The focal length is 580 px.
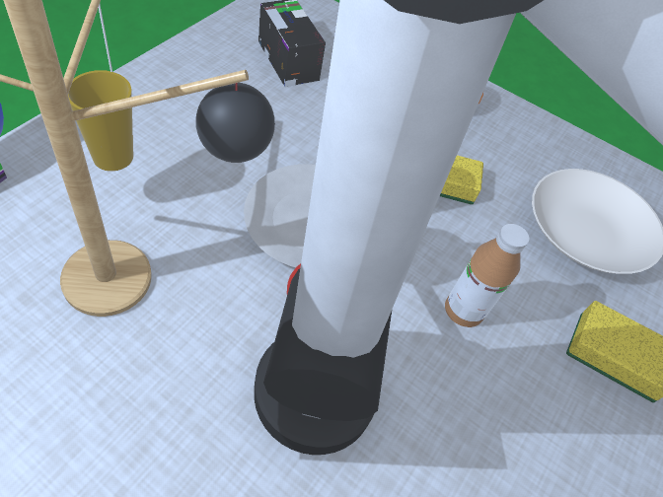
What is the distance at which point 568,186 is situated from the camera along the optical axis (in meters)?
0.878

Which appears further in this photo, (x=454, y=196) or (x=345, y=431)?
(x=454, y=196)

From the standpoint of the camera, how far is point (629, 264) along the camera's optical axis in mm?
806

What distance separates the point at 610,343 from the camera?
2.305ft

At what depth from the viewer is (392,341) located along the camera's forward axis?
27.53 inches

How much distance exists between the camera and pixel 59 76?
44.5 cm

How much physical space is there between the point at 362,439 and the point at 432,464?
3.06 inches

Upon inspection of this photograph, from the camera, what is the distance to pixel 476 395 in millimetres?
675

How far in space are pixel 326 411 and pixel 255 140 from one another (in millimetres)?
252

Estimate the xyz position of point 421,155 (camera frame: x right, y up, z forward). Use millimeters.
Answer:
(45, 47, 293)

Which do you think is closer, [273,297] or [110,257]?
[110,257]

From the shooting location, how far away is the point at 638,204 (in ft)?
2.823

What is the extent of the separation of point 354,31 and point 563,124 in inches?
32.81

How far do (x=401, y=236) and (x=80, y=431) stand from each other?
0.426 m

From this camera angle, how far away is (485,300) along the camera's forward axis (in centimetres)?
67.5

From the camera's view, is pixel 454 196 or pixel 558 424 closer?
pixel 558 424

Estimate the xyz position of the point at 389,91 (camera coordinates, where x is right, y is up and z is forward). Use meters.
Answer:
(0.026, 0.071, 0.263)

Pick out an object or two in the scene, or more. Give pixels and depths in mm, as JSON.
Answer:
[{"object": "cup", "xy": [106, 128], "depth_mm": 613}, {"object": "sponge", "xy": [626, 352], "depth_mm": 699}, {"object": "bottle", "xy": [486, 276], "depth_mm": 643}, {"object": "box", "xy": [291, 41], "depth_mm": 894}]
